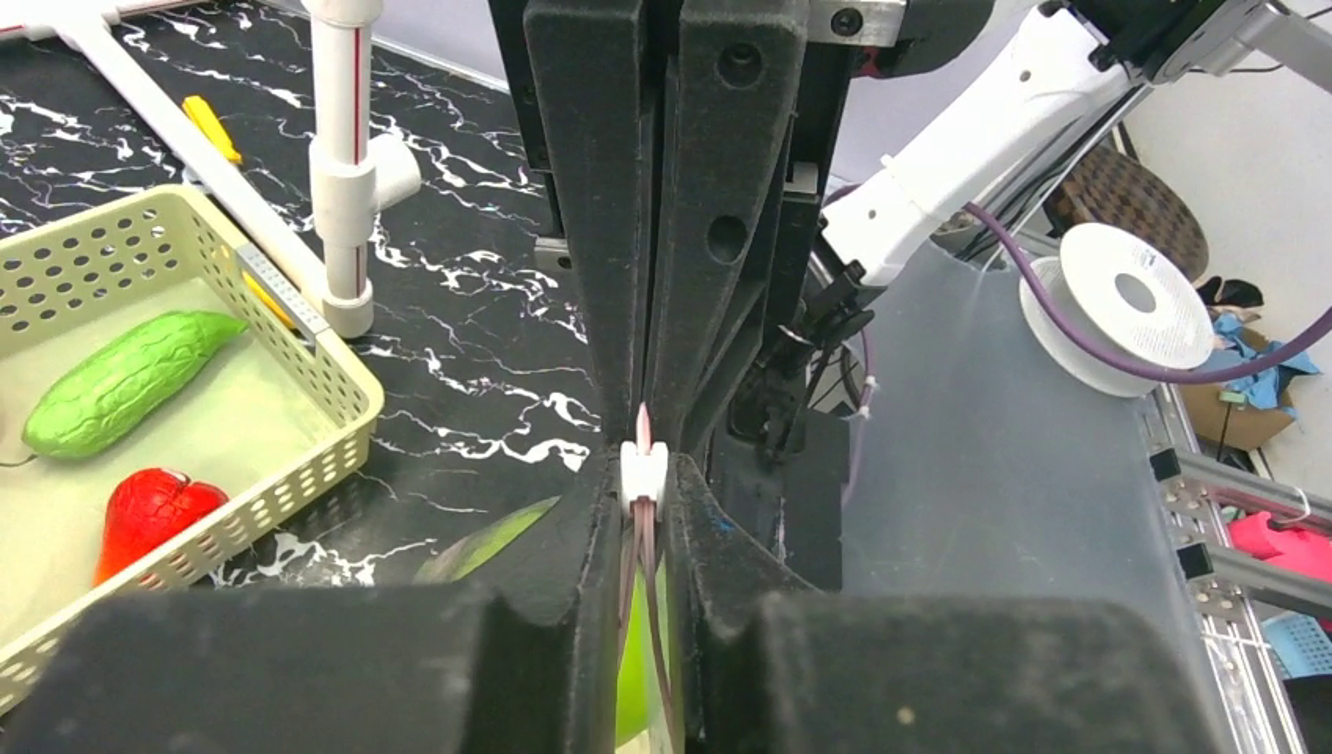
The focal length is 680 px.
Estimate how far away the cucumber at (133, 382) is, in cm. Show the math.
True span ~ 4.4 cm
Endpoints: (104, 347), (155, 408)
Apparent span = sqrt((155 - 104)**2 + (408 - 347)**2) = 80 px
Distance = focal length * true span / apparent span = 680 * 4.4 / 80 = 37.4 cm
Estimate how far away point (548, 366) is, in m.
0.547
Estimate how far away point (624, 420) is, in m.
0.150
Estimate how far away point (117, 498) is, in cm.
35.4
